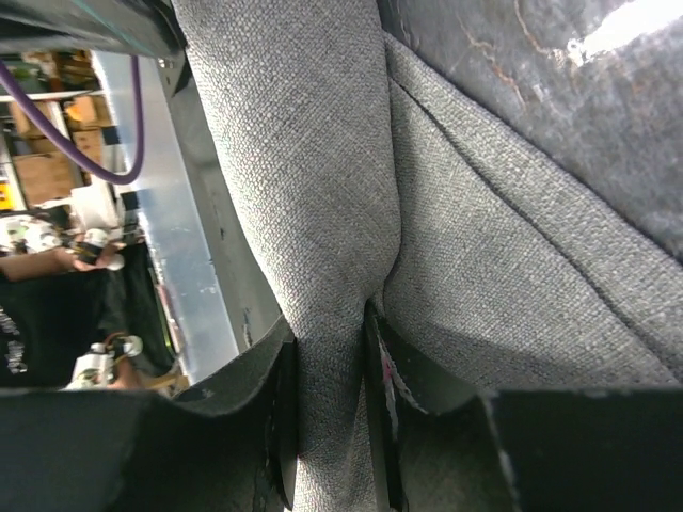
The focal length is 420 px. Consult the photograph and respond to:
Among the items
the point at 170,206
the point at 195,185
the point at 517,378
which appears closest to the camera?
the point at 517,378

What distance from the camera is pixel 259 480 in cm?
6.5

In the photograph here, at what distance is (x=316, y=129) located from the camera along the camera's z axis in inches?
4.16

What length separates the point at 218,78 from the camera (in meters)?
0.105

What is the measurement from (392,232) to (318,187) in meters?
0.027

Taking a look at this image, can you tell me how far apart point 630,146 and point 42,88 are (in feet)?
13.543

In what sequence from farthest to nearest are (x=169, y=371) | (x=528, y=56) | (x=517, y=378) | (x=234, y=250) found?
(x=169, y=371) > (x=234, y=250) > (x=517, y=378) > (x=528, y=56)

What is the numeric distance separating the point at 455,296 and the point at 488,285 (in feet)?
0.043

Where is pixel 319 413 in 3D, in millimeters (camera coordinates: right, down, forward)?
(-6, 45, 119)

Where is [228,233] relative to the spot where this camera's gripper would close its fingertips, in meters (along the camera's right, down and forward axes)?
(-0.073, -0.037, 0.135)

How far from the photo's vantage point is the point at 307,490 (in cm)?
12.4

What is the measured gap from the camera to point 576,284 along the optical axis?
0.085 meters

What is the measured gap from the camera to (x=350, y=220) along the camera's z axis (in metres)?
0.114

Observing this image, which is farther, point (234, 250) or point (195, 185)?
point (195, 185)

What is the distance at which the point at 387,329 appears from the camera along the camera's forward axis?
118mm

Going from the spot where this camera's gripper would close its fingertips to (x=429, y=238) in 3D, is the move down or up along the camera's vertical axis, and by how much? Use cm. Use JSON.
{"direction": "up", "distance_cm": 2.6}

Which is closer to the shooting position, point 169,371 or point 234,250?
point 234,250

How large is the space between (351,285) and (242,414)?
0.066 meters

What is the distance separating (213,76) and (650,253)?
103 millimetres

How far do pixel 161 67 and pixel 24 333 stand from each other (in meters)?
0.767

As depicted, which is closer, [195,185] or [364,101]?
[364,101]

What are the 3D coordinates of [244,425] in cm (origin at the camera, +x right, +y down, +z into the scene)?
(-1.2, 2.2, 5.5)

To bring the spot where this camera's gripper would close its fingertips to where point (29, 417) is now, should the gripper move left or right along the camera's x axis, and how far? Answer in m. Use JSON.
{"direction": "left", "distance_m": 0.023}

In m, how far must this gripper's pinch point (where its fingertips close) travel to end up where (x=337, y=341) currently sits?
0.032

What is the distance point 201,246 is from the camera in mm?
361

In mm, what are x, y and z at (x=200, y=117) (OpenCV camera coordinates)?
(-91, -91, 271)

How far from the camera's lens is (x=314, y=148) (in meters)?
0.106
